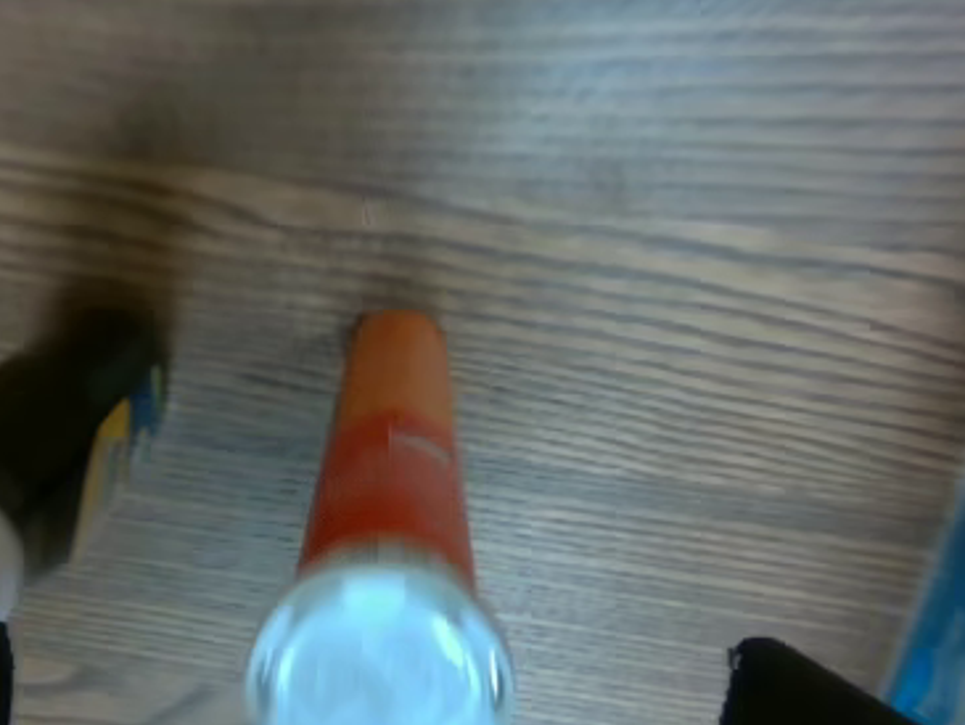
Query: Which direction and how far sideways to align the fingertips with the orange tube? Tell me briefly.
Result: Roughly 0.2 in right for the orange tube.
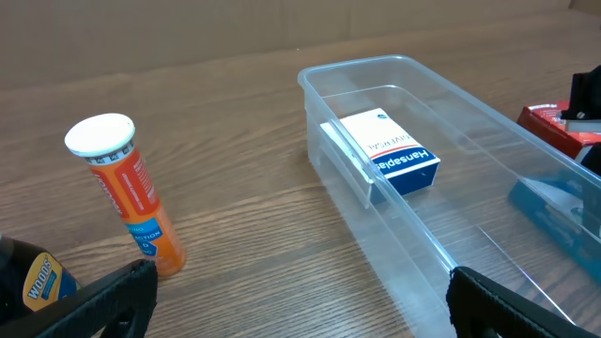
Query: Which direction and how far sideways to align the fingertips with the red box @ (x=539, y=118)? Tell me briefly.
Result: Roughly 11.6 in right for the red box.
